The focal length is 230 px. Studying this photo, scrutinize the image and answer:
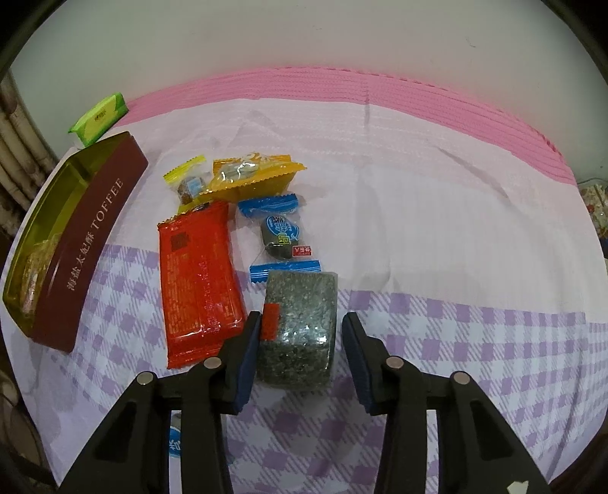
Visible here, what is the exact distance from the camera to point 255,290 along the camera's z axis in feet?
0.462

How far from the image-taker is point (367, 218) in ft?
0.531

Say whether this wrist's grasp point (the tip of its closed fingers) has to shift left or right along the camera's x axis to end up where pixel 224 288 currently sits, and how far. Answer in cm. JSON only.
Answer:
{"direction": "left", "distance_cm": 4.6}

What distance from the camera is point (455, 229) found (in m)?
0.155

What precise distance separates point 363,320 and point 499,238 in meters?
0.147

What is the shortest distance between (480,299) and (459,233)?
0.054 m

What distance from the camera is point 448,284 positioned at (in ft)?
0.446

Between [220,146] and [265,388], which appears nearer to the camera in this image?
[265,388]

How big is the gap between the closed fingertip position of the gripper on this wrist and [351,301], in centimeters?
3.0

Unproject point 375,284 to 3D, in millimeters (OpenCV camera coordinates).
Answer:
(45, 16, 139)

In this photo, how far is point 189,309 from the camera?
0.124 m

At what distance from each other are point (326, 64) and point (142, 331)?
45.5 cm

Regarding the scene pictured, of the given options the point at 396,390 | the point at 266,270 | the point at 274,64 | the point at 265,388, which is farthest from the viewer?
the point at 274,64

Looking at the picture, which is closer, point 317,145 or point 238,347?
point 238,347

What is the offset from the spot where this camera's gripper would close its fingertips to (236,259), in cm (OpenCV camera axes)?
(-4.5, -3.5, 2.2)

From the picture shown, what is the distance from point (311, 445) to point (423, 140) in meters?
0.285

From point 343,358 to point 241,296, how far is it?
7.0 centimetres

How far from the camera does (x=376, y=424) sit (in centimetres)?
10.1

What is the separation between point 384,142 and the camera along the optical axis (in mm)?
205

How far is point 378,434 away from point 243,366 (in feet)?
0.289

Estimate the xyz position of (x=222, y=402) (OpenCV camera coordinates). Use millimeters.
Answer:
(-27, 48, 63)

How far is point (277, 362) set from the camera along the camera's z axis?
97 mm

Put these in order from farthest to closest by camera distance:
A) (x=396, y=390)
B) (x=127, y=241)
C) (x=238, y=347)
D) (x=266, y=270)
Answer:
(x=127, y=241), (x=266, y=270), (x=238, y=347), (x=396, y=390)

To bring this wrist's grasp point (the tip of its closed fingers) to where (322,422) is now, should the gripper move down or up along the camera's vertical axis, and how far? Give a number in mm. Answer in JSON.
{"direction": "down", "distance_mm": 53}

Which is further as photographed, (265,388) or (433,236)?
(433,236)

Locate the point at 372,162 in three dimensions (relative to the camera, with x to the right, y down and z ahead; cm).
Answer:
(6.2, -8.5, 19.0)

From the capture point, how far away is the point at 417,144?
20.4cm
